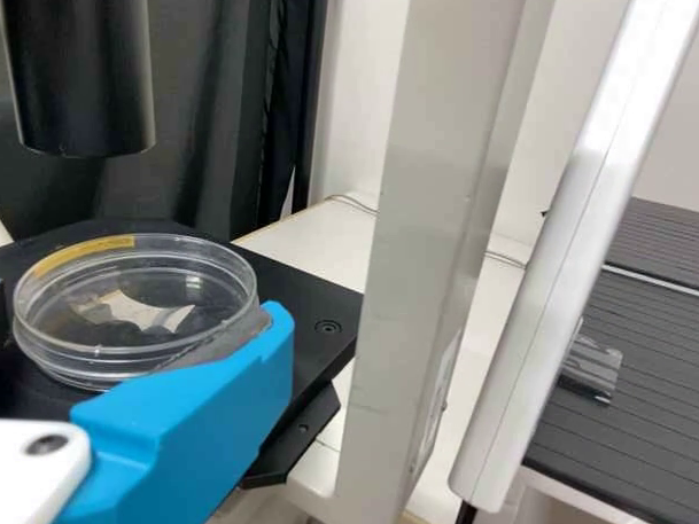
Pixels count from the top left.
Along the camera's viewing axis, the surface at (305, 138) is 89.3 cm out.
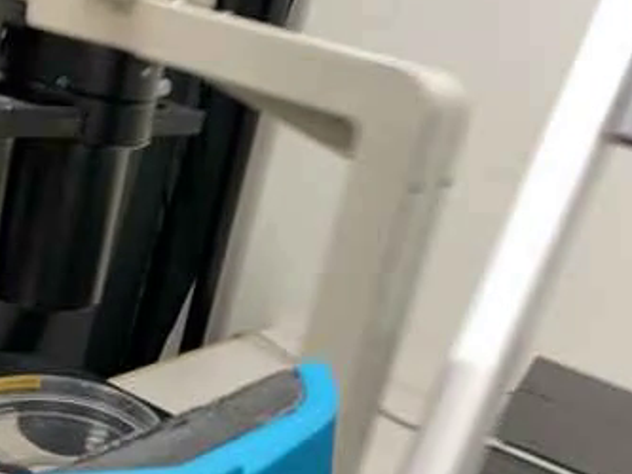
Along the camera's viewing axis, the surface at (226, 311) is 109.9 cm out.
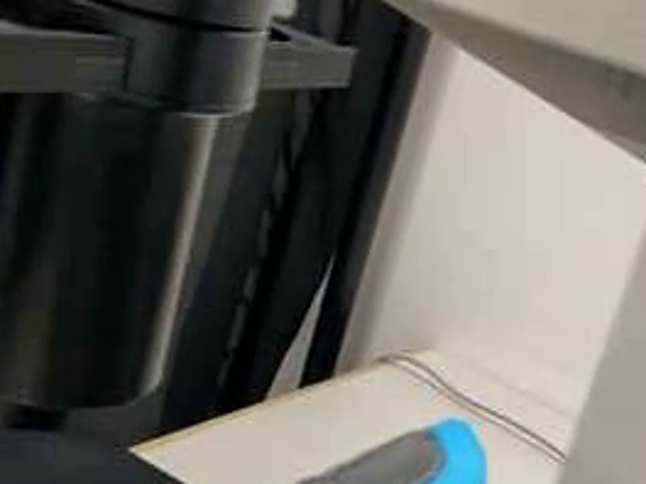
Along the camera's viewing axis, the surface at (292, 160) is 105.9 cm out.
